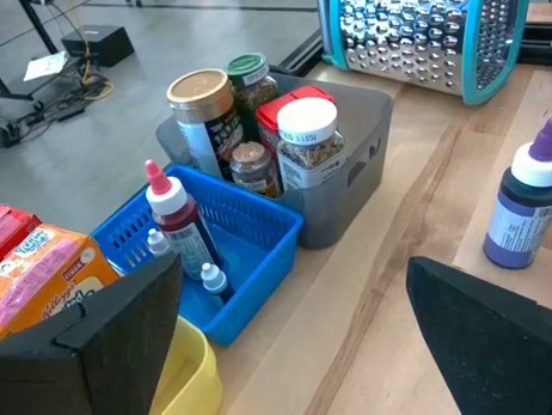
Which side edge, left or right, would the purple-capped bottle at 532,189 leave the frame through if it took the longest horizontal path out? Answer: Left.
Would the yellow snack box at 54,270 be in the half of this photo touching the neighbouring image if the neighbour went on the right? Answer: No.
